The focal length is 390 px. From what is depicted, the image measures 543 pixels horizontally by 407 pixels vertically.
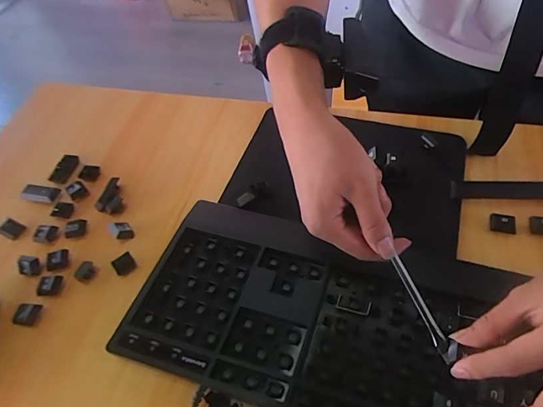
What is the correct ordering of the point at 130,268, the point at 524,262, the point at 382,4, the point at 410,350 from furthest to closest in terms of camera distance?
1. the point at 382,4
2. the point at 130,268
3. the point at 524,262
4. the point at 410,350

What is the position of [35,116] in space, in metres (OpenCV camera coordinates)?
(-0.293, -0.110, 0.534)

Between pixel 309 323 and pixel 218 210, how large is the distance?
148 millimetres

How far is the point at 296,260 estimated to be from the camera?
1.130 ft

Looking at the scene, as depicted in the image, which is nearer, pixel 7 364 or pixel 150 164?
pixel 7 364

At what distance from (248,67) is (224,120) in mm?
1330

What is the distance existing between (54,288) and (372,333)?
282 mm

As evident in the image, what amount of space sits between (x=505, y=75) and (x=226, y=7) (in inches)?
65.66

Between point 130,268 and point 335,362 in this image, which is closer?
point 335,362

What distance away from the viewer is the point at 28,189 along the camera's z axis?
1.420 feet

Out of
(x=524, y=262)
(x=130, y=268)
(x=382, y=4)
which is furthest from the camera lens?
(x=382, y=4)

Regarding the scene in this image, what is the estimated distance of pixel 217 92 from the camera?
1646 millimetres

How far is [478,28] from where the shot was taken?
1.176 feet

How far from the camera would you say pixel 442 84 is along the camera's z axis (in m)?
0.454

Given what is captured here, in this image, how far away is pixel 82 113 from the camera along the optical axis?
1.626 ft

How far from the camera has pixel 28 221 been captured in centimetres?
43.1

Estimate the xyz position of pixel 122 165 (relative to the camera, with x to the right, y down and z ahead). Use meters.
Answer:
(-0.163, -0.043, 0.460)

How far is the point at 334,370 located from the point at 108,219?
0.896ft

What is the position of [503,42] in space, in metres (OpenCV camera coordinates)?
(0.234, -0.162, 0.360)

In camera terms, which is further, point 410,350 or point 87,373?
point 87,373

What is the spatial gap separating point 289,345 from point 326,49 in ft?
0.781

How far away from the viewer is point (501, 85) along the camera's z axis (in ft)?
1.093

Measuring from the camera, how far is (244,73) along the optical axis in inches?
67.09
